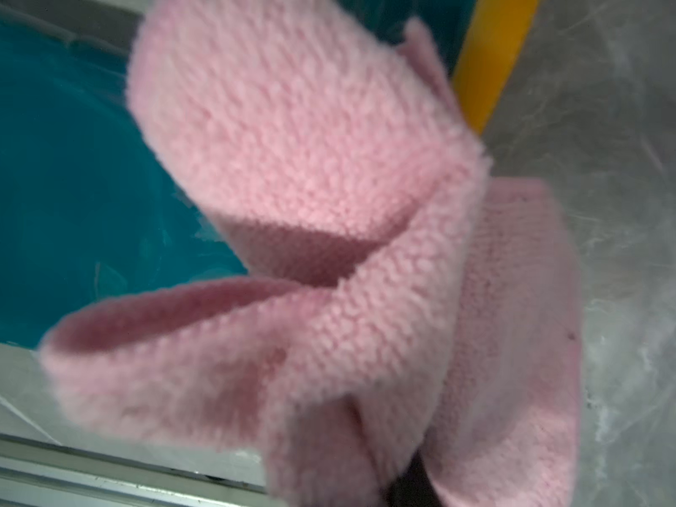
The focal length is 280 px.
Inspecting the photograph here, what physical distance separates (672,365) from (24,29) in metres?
0.376

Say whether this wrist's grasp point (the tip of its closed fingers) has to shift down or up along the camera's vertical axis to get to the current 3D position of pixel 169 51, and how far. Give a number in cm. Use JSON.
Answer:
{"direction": "up", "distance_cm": 8.3}

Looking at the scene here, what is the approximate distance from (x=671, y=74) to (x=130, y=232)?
0.272 m

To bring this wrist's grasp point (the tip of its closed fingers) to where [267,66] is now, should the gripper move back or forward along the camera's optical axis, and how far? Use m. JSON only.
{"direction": "back", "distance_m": 0.044}

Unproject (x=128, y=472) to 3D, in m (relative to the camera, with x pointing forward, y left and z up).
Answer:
(0.227, 0.152, -0.149)

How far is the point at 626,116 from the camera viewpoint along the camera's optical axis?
12.0 centimetres

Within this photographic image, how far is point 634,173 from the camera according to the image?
12.5cm

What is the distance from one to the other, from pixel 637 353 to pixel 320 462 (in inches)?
7.72

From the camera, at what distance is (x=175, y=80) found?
0.055m

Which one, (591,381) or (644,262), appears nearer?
(644,262)

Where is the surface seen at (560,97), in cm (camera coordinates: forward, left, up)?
(12.2, -10.4, 6.8)

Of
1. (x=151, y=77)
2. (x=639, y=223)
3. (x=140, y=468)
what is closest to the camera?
(x=151, y=77)

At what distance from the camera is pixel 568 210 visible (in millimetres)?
134

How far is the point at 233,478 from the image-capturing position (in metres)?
0.216

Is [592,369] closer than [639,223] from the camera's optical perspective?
No

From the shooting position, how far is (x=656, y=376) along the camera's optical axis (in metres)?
0.149

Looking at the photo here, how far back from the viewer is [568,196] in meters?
0.132

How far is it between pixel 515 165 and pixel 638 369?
13.5cm

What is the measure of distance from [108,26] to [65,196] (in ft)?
0.267

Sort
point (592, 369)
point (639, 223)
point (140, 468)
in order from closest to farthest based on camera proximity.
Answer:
point (639, 223), point (592, 369), point (140, 468)

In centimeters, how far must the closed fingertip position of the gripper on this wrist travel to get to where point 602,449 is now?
18.5

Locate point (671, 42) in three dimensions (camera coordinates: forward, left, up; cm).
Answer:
(11.0, -14.6, 8.7)

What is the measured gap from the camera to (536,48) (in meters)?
0.119

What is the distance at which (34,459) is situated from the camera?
9.23 inches

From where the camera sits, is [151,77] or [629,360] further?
[629,360]

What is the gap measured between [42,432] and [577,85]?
15.27 inches

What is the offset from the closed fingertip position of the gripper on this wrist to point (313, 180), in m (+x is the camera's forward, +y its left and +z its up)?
(-0.036, 0.014, 0.063)
